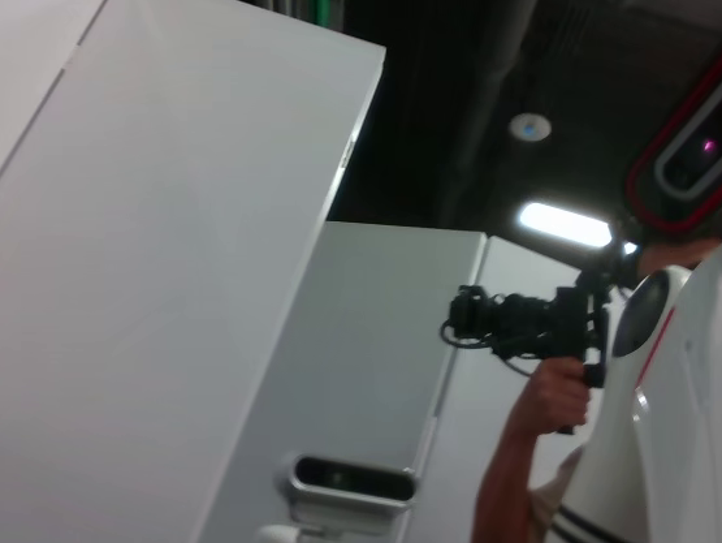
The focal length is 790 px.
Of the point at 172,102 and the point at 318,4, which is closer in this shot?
the point at 172,102

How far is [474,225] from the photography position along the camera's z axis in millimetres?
5256

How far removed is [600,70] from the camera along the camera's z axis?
3681mm

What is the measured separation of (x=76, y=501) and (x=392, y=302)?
2.928 ft

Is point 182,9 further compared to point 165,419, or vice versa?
point 182,9

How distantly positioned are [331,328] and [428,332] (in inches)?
8.01

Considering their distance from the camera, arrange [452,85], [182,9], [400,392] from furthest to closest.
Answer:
[452,85] > [400,392] > [182,9]

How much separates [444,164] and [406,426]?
3233 millimetres

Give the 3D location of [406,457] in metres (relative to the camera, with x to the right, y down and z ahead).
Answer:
(0.083, 0.340, 1.449)

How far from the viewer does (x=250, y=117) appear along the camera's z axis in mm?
1068

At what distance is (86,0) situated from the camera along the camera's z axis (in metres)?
1.07

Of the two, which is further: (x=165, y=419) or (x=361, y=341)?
(x=361, y=341)

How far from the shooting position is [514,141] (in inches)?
173.67

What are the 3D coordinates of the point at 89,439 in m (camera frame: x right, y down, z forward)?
(-0.300, 0.186, 0.876)

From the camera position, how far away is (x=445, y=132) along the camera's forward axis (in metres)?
4.25

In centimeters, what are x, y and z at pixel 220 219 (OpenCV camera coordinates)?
(-17.8, -6.6, 100.2)

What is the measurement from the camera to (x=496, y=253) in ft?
5.42

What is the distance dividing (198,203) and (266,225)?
0.09m

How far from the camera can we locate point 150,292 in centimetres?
95.1

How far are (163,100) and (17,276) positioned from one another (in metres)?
0.30

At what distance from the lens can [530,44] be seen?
12.009 ft

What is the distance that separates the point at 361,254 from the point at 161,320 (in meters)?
0.84

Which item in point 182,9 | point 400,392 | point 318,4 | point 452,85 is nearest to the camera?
point 182,9
